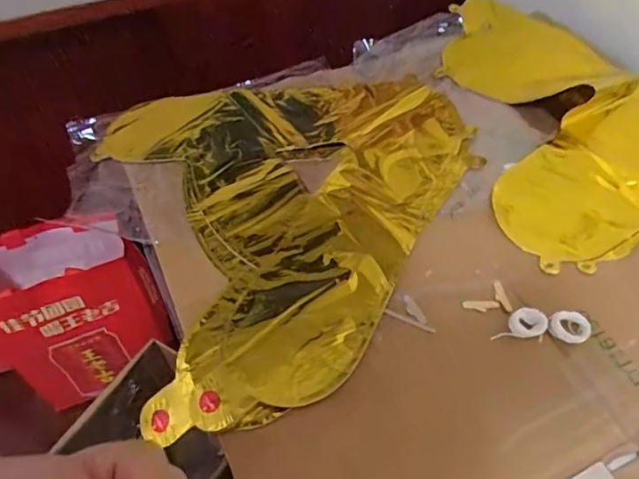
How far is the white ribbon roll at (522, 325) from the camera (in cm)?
38.8
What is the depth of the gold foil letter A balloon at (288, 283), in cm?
48.4
